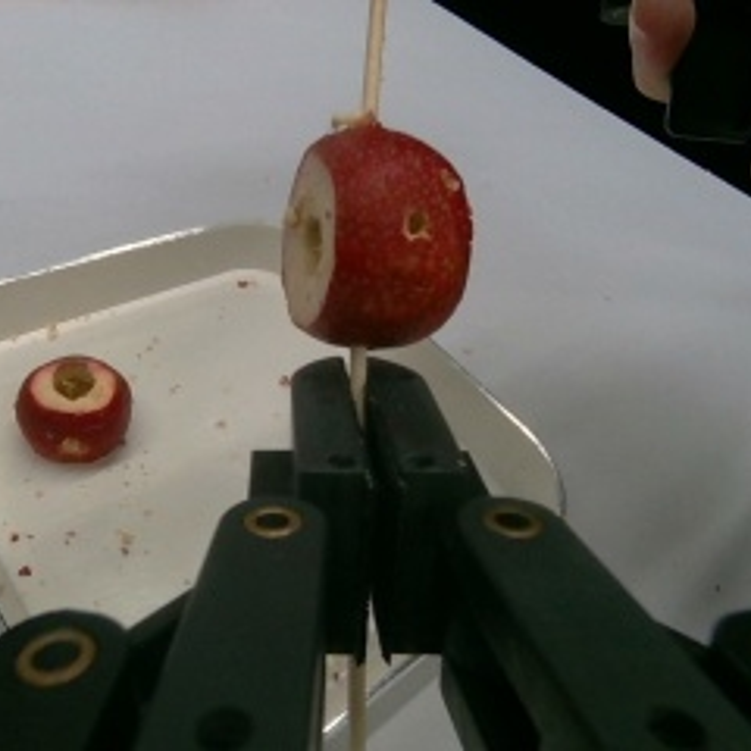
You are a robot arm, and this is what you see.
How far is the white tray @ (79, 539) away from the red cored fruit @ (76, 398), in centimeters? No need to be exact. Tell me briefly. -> Best guess: 4 centimetres.
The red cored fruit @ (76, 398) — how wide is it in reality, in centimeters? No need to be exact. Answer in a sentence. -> It's about 3 centimetres across.
